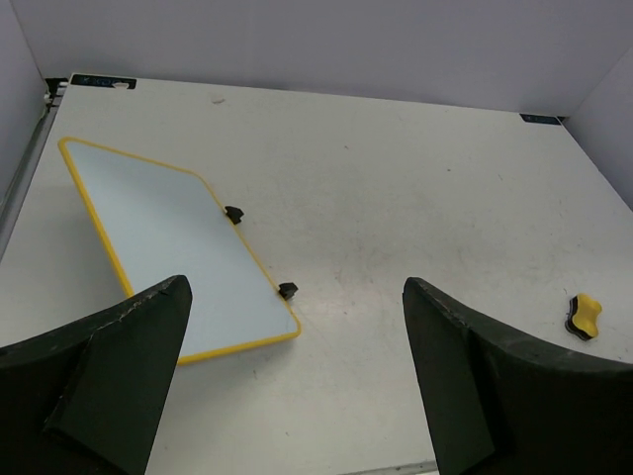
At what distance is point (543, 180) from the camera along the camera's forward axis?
795mm

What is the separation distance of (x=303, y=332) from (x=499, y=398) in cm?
44.1

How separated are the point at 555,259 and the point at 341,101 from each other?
51.0cm

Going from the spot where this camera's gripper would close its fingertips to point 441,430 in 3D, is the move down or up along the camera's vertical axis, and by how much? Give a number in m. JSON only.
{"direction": "down", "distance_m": 0.036}

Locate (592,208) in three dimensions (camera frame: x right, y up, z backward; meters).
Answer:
(0.569, 0.066, -0.770)

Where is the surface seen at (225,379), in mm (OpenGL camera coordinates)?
(-98, -162, -453)

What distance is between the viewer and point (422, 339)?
0.406 ft

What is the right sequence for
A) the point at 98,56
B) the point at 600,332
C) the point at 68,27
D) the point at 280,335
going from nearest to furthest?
the point at 280,335 < the point at 600,332 < the point at 68,27 < the point at 98,56

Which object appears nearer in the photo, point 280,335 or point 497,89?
point 280,335

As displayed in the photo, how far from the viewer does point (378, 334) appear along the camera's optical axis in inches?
20.53

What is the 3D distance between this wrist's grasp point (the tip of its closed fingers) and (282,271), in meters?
0.405

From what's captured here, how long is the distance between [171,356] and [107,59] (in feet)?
2.531

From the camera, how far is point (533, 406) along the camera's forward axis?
63mm

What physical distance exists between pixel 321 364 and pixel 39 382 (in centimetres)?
43.9

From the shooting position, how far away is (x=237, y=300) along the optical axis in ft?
1.426

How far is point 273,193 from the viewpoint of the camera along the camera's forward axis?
63.5 cm

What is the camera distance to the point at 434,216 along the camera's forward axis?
0.674 metres

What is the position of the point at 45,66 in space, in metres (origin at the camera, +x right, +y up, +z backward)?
(-0.489, 0.324, -0.713)

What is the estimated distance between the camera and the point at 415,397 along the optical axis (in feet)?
1.577

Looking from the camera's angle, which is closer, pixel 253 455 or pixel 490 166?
pixel 253 455

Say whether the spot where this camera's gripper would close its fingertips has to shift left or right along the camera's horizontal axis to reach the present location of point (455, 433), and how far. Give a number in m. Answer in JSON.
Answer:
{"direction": "right", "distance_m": 0.042}

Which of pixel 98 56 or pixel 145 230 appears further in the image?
pixel 98 56

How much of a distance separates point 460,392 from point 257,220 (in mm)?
521

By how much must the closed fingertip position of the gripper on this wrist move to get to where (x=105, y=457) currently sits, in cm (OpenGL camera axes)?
(-4.3, -3.5, 5.8)

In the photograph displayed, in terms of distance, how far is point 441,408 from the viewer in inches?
4.20

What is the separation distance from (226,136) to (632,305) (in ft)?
2.445

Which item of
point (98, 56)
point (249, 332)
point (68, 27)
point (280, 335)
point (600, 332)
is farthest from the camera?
point (98, 56)
